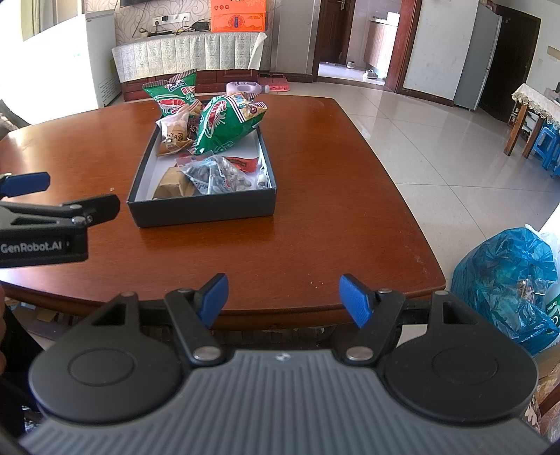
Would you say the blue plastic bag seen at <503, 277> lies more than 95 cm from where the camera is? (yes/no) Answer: No
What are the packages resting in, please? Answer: A grey open-topped bin
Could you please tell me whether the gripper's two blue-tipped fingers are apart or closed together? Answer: The two blue-tipped fingers are apart, with a gap between them.
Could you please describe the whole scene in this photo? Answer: A black gripper with blue-tipped fingers is in front of a brown table, on which a dark-rimmed bin holds several packages, some of them green and red. A blue plastic bag sits on the pale tiled floor to the right. Behind the table are cloth-covered furniture, doorways and some blue stools.
